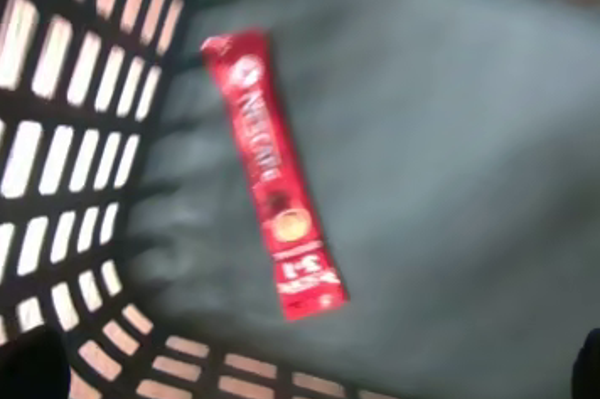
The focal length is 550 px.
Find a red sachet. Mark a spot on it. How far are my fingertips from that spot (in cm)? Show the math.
Where the fingertips would meet: at (312, 358), depth: about 9.5 cm
Red sachet: at (277, 174), depth: about 28.8 cm
Forward = object depth - fingertip depth = 28.8 - 9.5 = 19.3 cm
Right of the fingertips: about -2.1 cm
Down from the fingertips: about -2.9 cm
Total distance = sqrt(forward^2 + right^2 + down^2) = sqrt(19.3^2 + (-2.1)^2 + (-2.9)^2) = 19.6 cm
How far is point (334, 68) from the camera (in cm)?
29.9
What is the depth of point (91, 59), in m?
0.204
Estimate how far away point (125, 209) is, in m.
0.283
